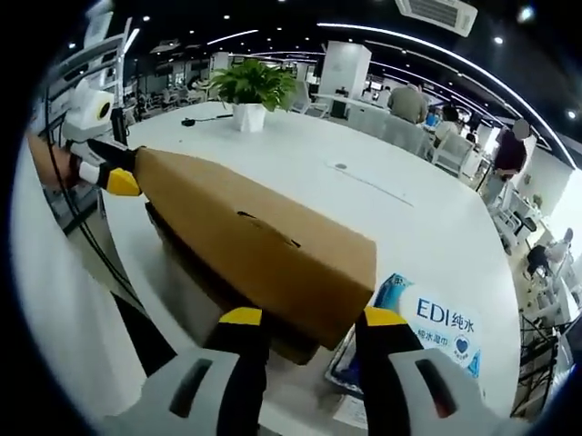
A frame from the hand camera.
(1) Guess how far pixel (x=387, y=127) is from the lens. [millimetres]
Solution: Pixel (x=387, y=127) sits about 1100 millimetres away.
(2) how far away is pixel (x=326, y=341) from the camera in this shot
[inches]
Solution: 3.4 inches or so.
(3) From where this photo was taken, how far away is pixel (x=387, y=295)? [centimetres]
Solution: Estimated at 16.0 centimetres.
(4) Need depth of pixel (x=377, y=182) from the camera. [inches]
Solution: About 21.7 inches.
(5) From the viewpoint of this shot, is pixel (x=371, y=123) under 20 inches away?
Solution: no
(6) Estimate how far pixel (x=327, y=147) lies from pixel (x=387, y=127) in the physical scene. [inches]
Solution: 28.1 inches or so.
